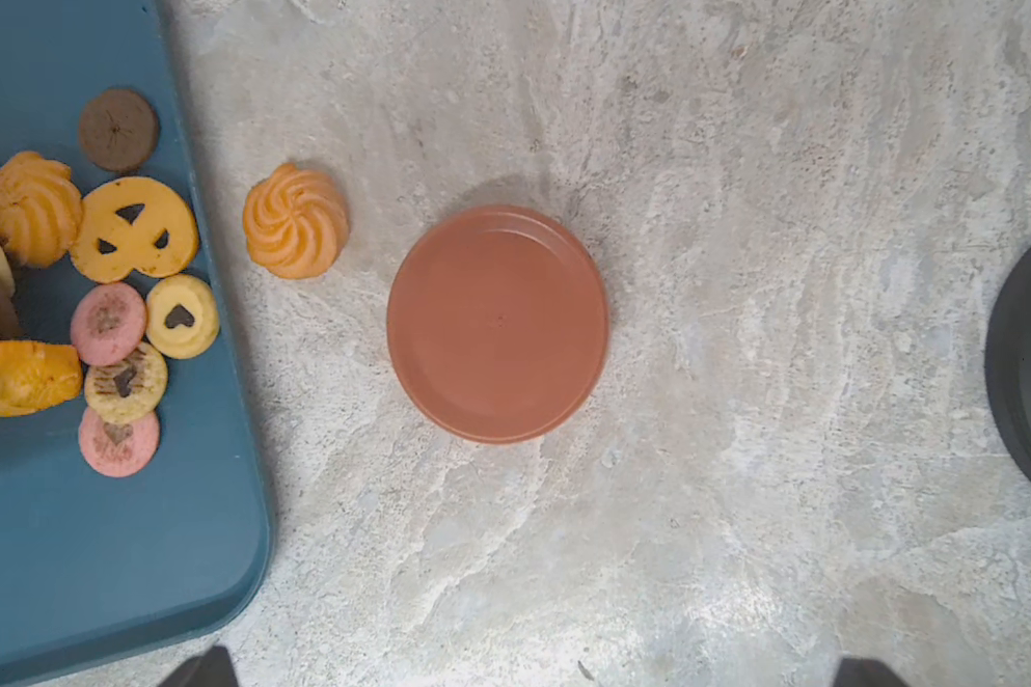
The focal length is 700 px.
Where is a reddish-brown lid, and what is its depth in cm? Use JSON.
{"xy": [498, 323], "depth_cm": 25.5}
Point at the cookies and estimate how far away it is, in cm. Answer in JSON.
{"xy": [83, 265], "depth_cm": 26.9}
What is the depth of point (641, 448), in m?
0.267
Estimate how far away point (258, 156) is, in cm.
28.2
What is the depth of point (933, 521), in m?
0.259
